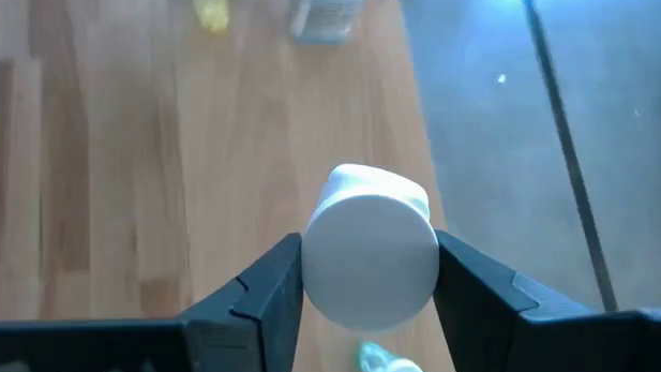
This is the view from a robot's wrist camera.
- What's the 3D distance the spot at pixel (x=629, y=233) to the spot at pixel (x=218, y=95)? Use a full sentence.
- From the spot at pixel (x=629, y=233) to the spot at pixel (x=218, y=95) it is 2.026 m.
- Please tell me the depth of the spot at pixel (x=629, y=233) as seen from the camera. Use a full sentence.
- The distance between the lens and the spot at pixel (x=629, y=233) is 1.598 m.
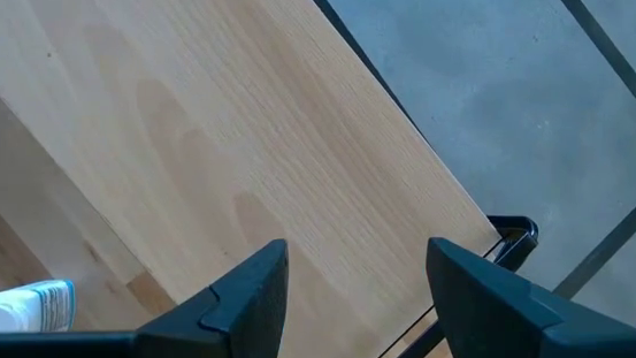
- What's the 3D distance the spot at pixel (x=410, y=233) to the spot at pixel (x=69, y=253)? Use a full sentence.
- From the spot at pixel (x=410, y=233) to the spot at pixel (x=69, y=253) it is 0.322 m.
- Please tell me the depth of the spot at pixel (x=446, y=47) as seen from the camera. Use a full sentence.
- The distance between the lens and the spot at pixel (x=446, y=47) is 1.360 m.
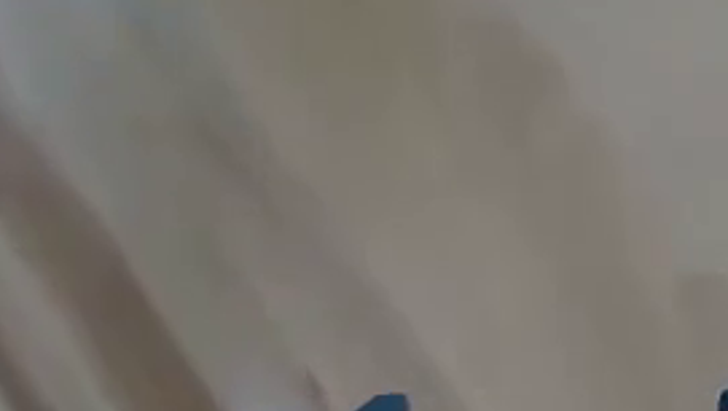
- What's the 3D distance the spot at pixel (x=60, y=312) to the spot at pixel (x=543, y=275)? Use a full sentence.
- From the spot at pixel (x=60, y=312) to the spot at pixel (x=543, y=275) it is 0.277 m.
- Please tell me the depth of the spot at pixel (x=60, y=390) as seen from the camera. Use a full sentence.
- The distance between the lens and the spot at pixel (x=60, y=390) is 0.428 m.
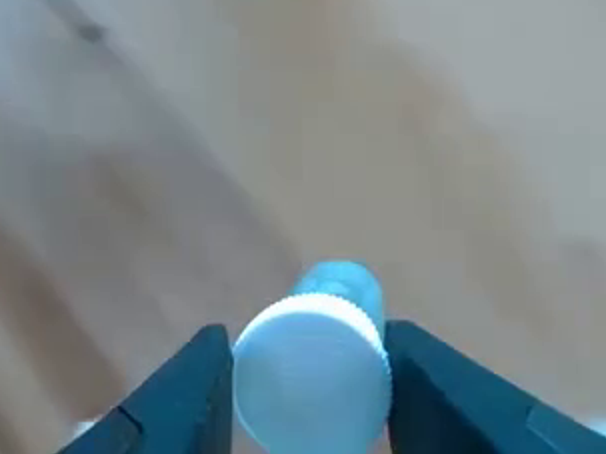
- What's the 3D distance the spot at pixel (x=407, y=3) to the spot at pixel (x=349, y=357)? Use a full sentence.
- From the spot at pixel (x=407, y=3) to the spot at pixel (x=349, y=357) it is 0.175 m.
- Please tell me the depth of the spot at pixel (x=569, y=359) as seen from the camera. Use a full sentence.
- The distance between the lens and the spot at pixel (x=569, y=359) is 0.219 m.
